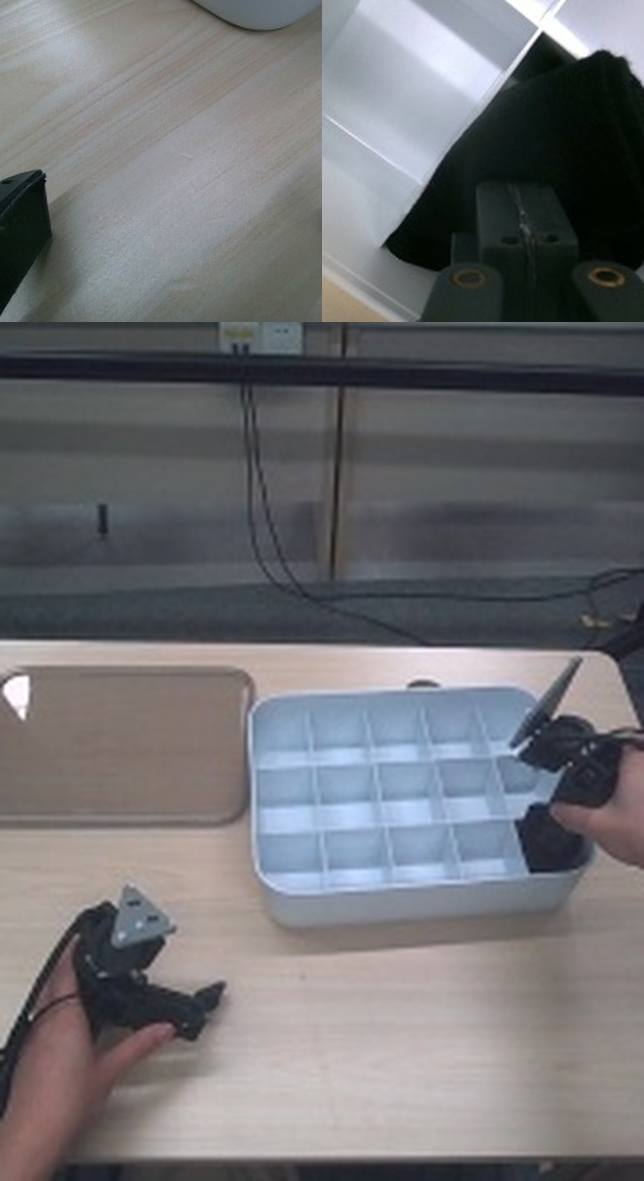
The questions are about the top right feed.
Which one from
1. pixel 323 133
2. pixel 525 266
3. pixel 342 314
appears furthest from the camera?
pixel 342 314

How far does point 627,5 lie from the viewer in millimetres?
164

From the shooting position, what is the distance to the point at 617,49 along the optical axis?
166mm

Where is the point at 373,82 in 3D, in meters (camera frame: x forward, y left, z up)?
(0.168, 0.043, 0.031)

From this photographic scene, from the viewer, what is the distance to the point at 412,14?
0.16 metres

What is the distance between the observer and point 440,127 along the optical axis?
171mm

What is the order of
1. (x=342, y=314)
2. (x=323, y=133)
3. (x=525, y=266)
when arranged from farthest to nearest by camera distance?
(x=342, y=314) > (x=323, y=133) > (x=525, y=266)

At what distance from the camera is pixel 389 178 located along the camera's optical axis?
0.17m

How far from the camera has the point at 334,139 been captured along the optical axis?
0.16m

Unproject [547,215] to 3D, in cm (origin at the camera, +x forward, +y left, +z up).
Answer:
(8.8, -1.3, -1.1)

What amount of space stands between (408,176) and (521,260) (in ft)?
0.34

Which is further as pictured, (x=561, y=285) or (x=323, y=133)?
(x=323, y=133)

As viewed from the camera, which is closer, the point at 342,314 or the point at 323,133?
the point at 323,133

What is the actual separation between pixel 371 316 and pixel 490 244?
0.429 feet

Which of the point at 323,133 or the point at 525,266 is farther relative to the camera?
the point at 323,133

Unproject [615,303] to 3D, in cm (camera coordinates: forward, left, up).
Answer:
(6.4, -2.0, -2.2)

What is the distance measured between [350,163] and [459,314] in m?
0.11

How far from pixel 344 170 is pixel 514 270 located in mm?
92

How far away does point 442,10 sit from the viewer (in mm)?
164

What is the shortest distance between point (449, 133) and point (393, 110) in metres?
0.02

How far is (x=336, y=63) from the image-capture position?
0.549 ft

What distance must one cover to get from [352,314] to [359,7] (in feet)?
0.43

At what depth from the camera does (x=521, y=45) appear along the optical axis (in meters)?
0.17
